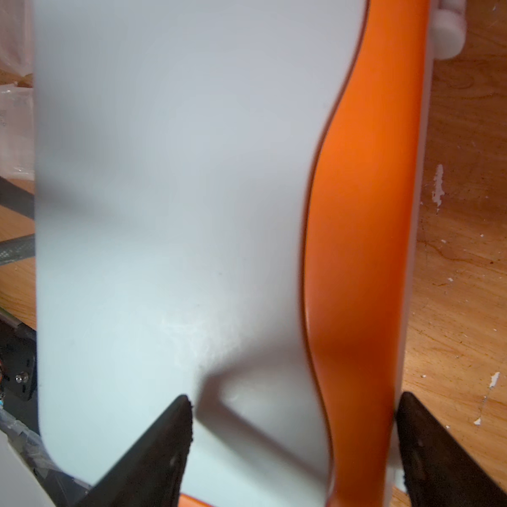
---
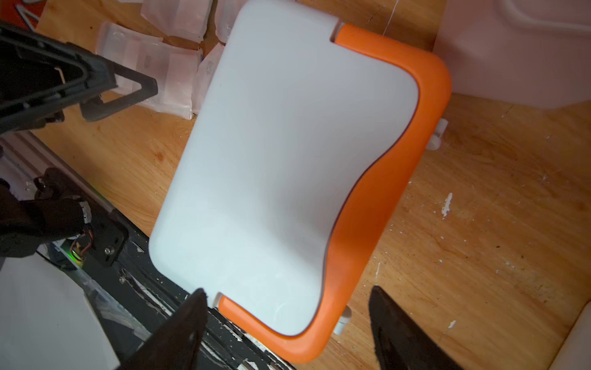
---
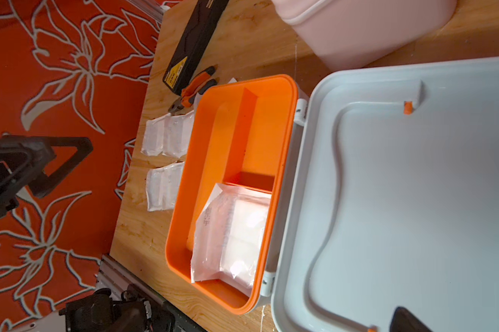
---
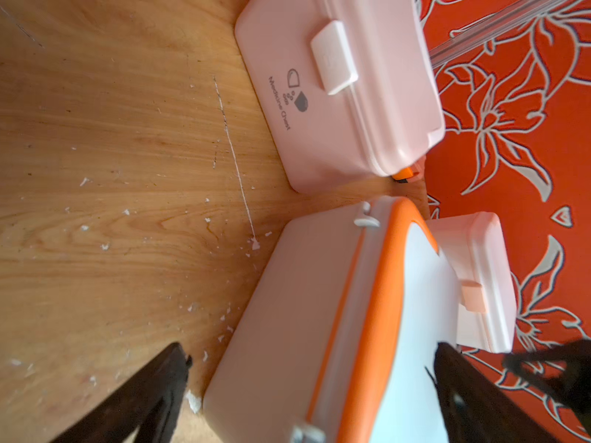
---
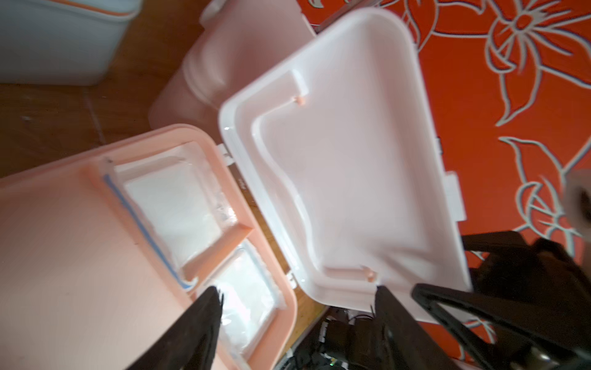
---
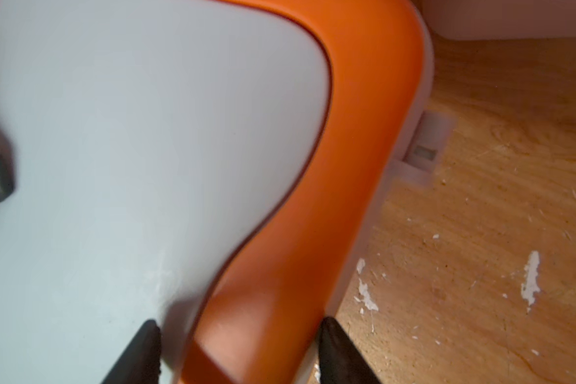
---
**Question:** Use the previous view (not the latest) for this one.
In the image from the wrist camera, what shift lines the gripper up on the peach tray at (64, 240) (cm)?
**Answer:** left: 14.1; up: 0.1

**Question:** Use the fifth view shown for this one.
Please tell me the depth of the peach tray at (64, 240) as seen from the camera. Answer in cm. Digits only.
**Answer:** 12.4

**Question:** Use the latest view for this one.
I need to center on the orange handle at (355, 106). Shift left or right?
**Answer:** right

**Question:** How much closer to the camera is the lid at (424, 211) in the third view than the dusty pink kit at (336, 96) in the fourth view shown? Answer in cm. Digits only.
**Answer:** 3.6

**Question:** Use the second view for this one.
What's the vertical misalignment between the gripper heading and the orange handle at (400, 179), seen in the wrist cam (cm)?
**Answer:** up: 3.3

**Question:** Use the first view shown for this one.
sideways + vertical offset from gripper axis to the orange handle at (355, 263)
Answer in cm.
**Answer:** right: 1.5; up: 5.1

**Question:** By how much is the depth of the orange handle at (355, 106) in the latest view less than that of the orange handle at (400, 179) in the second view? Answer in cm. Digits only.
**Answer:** 4.7

